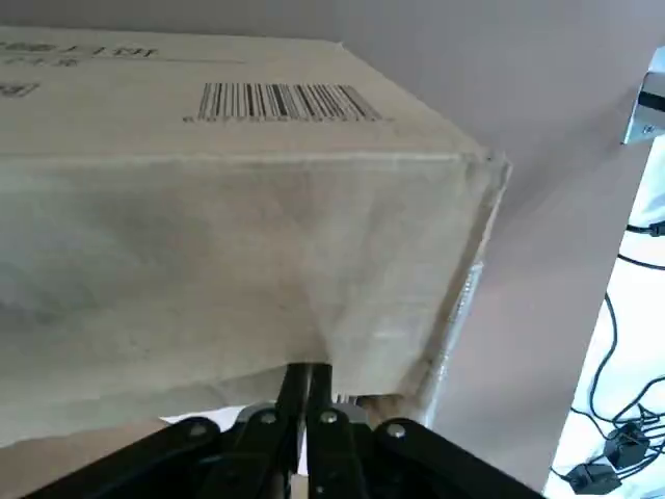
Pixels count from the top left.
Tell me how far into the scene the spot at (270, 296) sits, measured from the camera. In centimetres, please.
around 10.8 cm
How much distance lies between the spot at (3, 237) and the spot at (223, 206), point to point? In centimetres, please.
around 4.5 cm
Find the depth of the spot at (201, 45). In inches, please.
around 8.0 in
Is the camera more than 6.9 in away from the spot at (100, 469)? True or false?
false
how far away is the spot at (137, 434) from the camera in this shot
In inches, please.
around 14.0 in
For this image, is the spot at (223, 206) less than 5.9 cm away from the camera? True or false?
false
